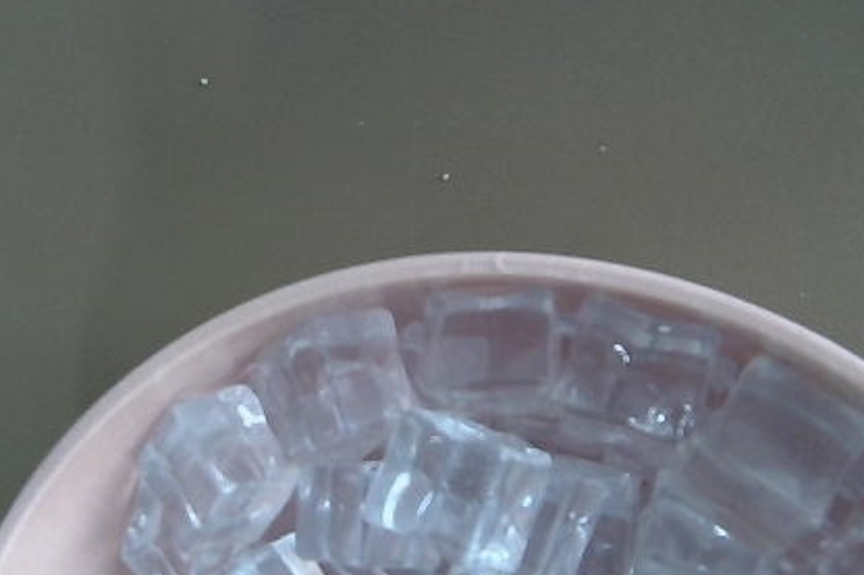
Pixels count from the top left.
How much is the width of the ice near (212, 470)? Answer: 2.8 centimetres
